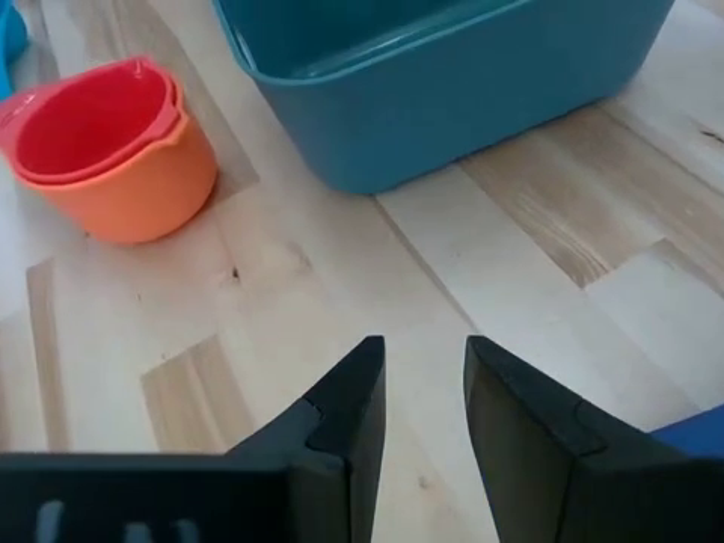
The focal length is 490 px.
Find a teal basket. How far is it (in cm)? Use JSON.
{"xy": [401, 82], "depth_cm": 17.9}
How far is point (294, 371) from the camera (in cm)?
19.9
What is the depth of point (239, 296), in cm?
22.4
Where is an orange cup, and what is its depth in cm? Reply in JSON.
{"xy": [134, 195], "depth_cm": 21.8}
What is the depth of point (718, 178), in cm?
21.3
